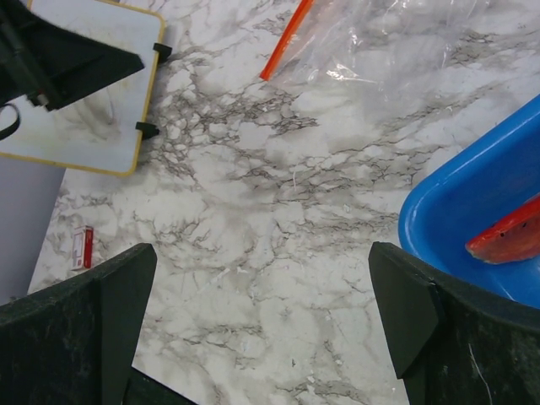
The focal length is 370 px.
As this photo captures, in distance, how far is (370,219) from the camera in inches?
15.63

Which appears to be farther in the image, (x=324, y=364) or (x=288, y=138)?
(x=288, y=138)

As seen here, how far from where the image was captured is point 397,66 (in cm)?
42.3

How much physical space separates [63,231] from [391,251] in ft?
2.362

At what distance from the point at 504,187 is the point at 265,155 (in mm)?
290

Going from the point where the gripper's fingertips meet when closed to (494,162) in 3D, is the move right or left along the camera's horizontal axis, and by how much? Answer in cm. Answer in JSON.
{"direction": "right", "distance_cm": 15.5}

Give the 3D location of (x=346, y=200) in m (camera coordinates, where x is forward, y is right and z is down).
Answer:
(0.417, 0.088, -0.002)

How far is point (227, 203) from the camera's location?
50.7 cm

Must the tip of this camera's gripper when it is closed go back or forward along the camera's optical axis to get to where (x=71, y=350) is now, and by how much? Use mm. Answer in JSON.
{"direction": "back", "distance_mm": 61}

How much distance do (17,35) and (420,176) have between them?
37.8 cm

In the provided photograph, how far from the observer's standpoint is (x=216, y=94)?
57.0cm

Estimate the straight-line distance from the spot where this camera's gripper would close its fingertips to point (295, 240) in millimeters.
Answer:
293

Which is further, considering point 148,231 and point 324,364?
point 148,231

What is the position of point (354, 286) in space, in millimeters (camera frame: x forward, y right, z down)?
(390, 91, 90)

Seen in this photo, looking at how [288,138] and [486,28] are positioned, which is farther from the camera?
[288,138]

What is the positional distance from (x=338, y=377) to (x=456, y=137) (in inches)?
10.92

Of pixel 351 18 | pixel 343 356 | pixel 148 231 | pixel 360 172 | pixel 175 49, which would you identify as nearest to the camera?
pixel 343 356

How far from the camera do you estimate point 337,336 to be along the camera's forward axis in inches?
15.21

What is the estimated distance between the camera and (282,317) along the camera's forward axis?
0.424 metres

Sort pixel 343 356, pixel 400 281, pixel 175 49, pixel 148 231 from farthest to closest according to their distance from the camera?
pixel 175 49 > pixel 148 231 > pixel 343 356 > pixel 400 281

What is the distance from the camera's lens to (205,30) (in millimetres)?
622

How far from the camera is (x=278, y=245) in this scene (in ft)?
1.475

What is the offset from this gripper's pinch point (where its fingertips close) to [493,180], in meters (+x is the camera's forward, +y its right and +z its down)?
(0.113, 0.166, -0.036)

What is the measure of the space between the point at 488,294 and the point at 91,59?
1.108 feet

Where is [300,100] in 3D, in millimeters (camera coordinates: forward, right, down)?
(484, 41, -134)

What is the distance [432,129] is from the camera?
1.263 ft

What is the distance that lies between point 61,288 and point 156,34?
2.109 feet
